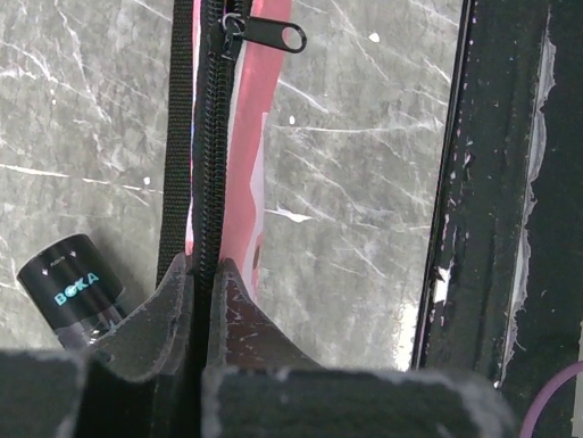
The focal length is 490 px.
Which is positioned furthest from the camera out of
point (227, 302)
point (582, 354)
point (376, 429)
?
point (582, 354)

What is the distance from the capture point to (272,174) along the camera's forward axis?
1.444 feet

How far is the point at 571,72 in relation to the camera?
449mm

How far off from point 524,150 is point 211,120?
386 mm

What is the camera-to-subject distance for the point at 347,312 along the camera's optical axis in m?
0.431

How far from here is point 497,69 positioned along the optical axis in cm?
45.1

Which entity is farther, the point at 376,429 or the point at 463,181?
the point at 463,181

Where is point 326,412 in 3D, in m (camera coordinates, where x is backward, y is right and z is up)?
(-0.033, 0.002, -0.013)

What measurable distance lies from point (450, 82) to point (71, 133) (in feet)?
1.149

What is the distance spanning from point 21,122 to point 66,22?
0.108 m

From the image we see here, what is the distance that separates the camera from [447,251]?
43.6 centimetres

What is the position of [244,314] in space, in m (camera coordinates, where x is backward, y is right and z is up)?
(-0.098, -0.010, -0.019)

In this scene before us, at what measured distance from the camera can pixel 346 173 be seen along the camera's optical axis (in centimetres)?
44.2

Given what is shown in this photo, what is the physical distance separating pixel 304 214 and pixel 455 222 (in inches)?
5.06

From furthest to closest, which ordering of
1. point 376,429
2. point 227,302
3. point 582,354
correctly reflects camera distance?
point 582,354 > point 227,302 > point 376,429

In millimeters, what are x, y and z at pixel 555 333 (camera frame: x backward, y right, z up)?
(-428, 213, -93)

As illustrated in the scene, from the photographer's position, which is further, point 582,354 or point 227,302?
point 582,354

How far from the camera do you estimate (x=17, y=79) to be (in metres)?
0.444

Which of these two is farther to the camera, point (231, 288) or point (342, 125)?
point (342, 125)

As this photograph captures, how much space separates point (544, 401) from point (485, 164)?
7.78 inches

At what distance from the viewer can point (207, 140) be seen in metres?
0.127

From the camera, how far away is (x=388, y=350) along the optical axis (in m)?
0.430

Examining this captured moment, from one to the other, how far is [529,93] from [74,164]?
0.412 m
